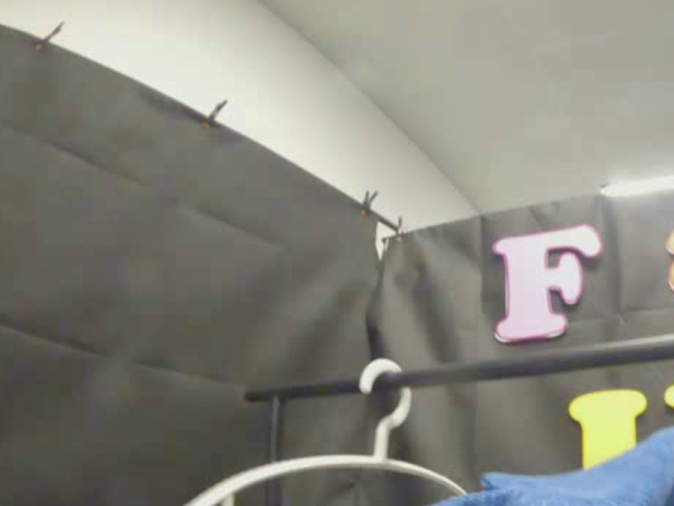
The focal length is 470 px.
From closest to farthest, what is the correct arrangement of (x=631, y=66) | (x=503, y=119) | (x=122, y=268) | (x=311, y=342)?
(x=122, y=268) < (x=311, y=342) < (x=631, y=66) < (x=503, y=119)

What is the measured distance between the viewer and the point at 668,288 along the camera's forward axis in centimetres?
87.1

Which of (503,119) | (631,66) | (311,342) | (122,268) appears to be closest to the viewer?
(122,268)

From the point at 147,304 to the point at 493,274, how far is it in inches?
34.71

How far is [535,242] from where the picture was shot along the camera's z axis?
1.193 meters

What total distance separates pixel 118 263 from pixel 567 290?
1.057 metres

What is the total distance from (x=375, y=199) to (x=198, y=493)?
49.96 inches

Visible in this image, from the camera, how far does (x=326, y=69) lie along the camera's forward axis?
241.2 cm

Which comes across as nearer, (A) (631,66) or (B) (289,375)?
(B) (289,375)

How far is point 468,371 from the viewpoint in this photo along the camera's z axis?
0.348 meters

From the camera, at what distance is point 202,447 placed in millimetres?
860

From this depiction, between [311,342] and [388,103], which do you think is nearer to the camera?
[311,342]

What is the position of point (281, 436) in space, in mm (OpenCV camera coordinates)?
(-78, 236, 510)

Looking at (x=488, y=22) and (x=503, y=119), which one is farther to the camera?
(x=503, y=119)

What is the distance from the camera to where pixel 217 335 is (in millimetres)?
1022

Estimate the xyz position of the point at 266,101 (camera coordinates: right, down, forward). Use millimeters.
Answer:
(-354, -755, 1944)

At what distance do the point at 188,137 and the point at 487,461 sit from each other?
3.998ft

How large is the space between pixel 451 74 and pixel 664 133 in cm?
126.5

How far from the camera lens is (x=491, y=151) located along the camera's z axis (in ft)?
9.236

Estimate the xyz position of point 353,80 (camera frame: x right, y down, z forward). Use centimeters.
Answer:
(1.5, -118.1, 265.9)

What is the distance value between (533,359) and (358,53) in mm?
2574

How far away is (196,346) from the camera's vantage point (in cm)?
97.4

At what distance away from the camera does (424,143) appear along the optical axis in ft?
9.703
